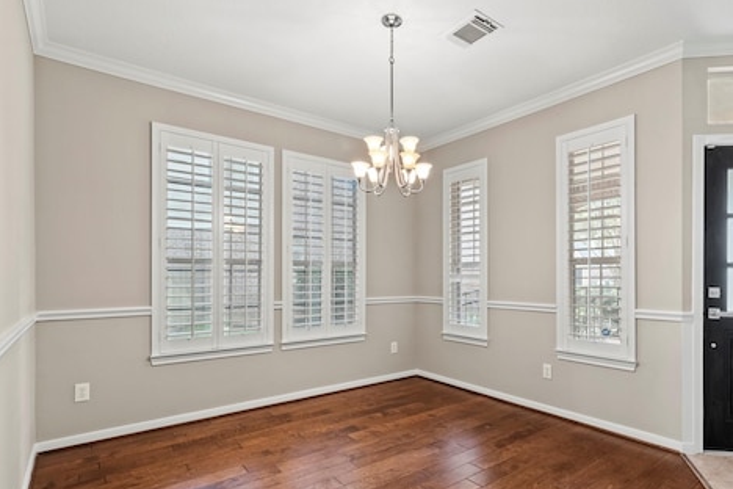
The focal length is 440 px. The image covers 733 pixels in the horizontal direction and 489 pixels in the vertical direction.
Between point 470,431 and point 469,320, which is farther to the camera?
point 469,320

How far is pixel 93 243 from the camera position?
352cm

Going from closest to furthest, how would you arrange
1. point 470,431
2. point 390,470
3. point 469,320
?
1. point 390,470
2. point 470,431
3. point 469,320

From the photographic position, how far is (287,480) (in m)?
2.67

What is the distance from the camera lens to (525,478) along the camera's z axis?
253cm

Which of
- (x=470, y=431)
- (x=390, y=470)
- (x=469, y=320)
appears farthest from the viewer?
(x=469, y=320)

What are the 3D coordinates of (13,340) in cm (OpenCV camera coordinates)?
(-165, 47, 224)

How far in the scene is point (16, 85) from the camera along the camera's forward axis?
261 centimetres

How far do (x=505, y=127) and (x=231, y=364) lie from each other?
3451mm

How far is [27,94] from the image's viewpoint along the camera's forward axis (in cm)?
305

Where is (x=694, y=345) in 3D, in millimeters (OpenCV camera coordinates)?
(2342, 718, 2867)

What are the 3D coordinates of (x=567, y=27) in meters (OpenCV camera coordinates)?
(1.33, -1.41, 2.88)

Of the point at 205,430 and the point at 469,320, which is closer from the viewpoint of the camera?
the point at 205,430

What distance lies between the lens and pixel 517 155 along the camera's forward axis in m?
4.23

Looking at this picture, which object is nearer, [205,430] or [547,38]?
[547,38]

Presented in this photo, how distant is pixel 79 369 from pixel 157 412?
2.18ft

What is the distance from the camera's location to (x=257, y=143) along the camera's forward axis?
4.35 m

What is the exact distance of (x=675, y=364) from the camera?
289cm

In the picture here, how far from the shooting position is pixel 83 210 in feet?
11.5

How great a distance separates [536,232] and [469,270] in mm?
953

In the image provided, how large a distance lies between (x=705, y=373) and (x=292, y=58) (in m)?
3.81

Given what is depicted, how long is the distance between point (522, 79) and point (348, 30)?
59.7 inches

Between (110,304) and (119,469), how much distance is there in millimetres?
1221
